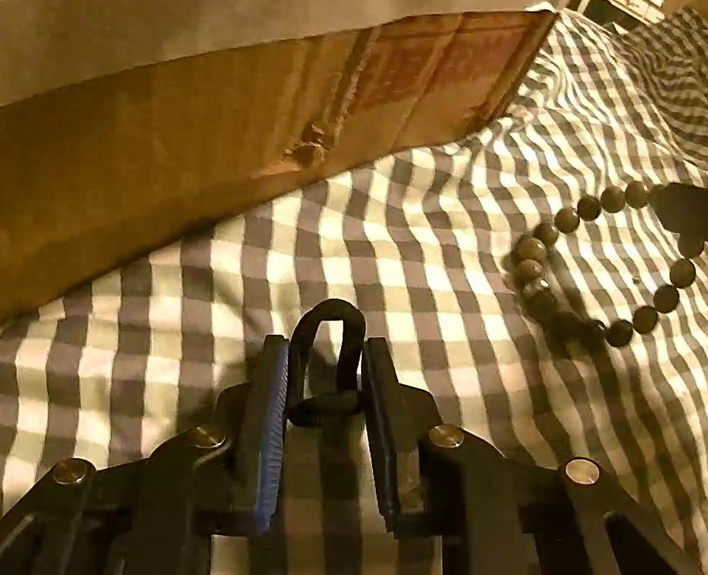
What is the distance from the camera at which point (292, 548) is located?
3.90 inches

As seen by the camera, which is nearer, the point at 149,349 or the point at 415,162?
the point at 149,349

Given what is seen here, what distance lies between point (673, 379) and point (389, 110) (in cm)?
16.7

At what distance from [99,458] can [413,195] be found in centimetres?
14.4

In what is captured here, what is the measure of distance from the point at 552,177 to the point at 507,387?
0.13 metres

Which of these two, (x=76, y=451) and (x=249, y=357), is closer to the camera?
(x=76, y=451)

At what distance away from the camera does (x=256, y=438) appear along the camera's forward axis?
0.08m

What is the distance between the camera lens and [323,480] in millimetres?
111

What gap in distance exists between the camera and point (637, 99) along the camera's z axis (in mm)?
303

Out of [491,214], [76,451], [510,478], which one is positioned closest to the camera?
[510,478]

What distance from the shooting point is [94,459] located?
94mm

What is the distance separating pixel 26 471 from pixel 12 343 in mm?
35

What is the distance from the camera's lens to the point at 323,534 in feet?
0.34

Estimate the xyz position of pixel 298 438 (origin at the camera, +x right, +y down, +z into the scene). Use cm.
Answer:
(-1.4, 4.0, 11.5)

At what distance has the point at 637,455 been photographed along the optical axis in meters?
0.14

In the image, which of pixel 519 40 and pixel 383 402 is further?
pixel 519 40

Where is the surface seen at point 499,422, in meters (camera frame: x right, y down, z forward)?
(0.047, 0.044, 0.136)

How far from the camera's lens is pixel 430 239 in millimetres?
170

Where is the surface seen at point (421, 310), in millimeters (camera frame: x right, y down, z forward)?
(23, 8, 151)

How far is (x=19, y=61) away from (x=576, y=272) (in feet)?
0.68

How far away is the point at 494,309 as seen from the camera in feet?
0.53

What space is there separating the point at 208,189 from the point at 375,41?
0.06 meters

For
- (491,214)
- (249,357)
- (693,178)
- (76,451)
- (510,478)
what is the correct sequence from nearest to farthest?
(510,478) < (76,451) < (249,357) < (491,214) < (693,178)
